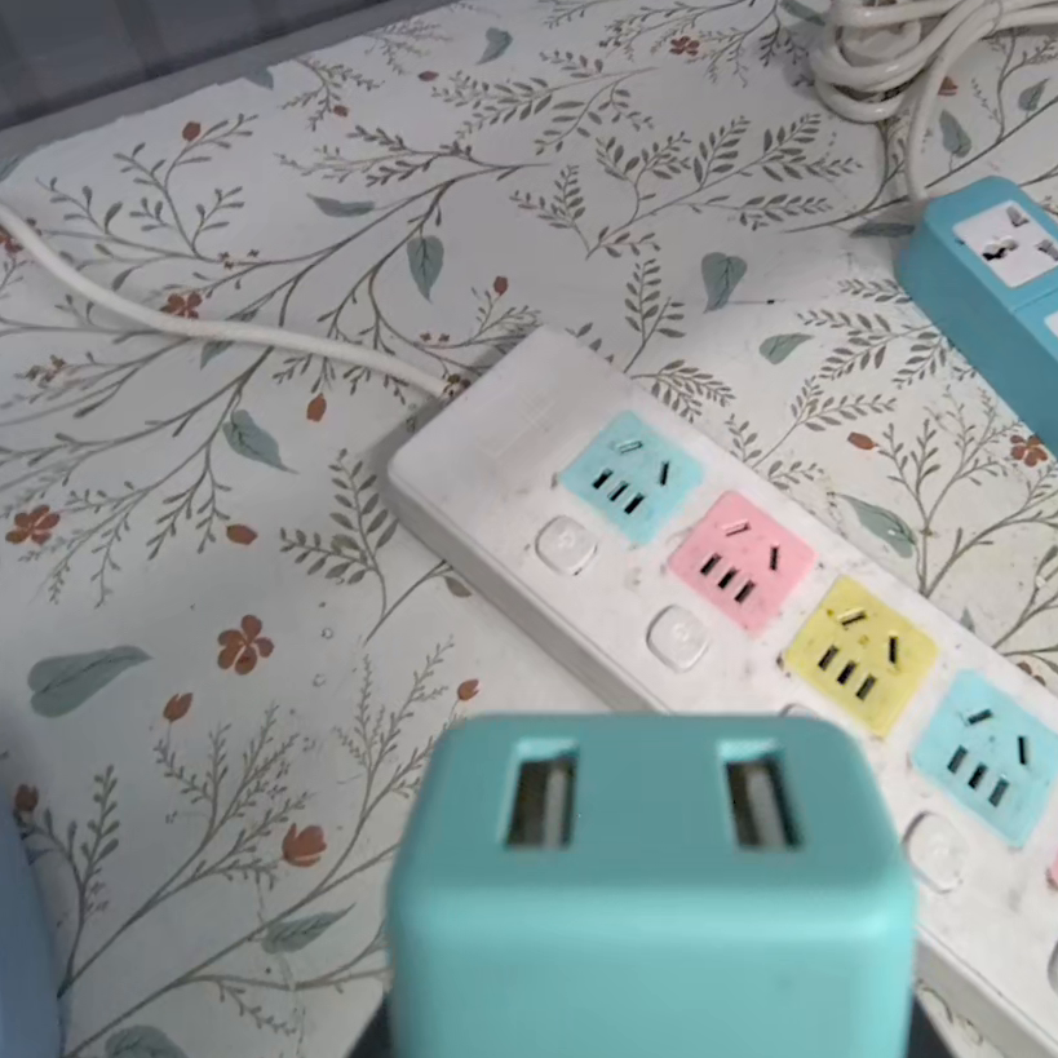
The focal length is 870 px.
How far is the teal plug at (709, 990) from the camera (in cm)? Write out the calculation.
True span ≈ 3.9 cm
Edge pixels: (393, 983), (911, 996)
Apparent span = √((911 − 393)² + (996 − 983)²) = 518 px
Depth = focal length × true span ÷ apparent span = 870 × 3.9 ÷ 518 = 6.6 cm
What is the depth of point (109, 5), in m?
0.383
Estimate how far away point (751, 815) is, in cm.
7.4
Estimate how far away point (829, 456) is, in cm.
31.7
